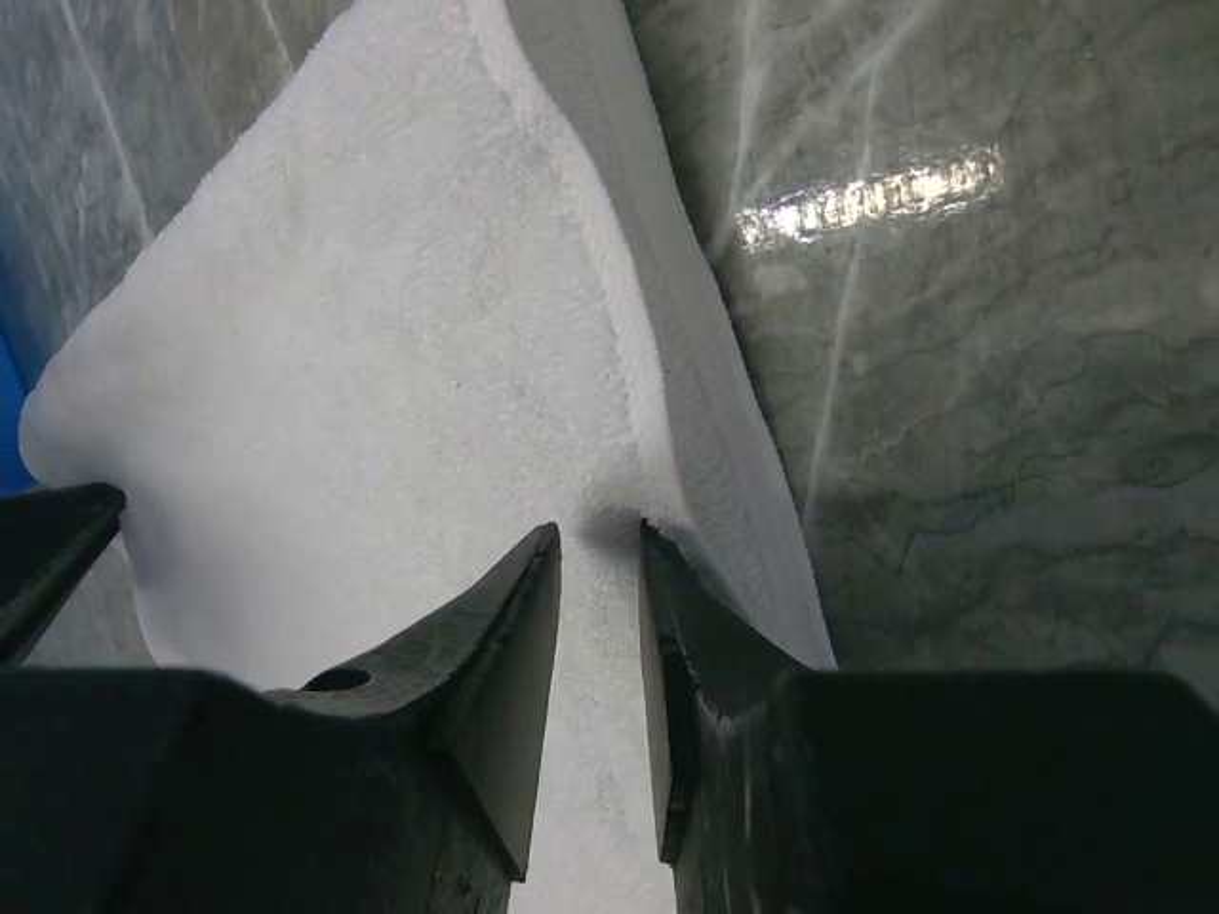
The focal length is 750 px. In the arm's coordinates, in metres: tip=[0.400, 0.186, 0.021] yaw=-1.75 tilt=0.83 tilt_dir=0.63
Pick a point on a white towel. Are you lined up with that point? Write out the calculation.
White towel: pixel (416, 337)
Going straight down, the gripper lands at: (620, 533)
Offset right in the image ≈ -0.061 m
Offset up in the image ≈ 0.034 m
Image right, in the arm's axes = (cos(yaw), sin(yaw)) = (cos(-1.75), sin(-1.75)) = (-0.178, -0.984)
Image up, in the arm's axes = (-sin(yaw), cos(yaw)) = (0.984, -0.178)
Move = offset right · image right + offset up · image up = -0.061 · (-0.178, -0.984) + 0.034 · (0.984, -0.178) = (0.044, 0.054) m
Target = tip + move = (0.400, 0.186) + (0.044, 0.054) = (0.444, 0.240) m
Length of the move = √(0.044² + 0.054²) = 0.070 m
Lined up (within 0.02 m)? 0.070 ≥ 0.02, so no
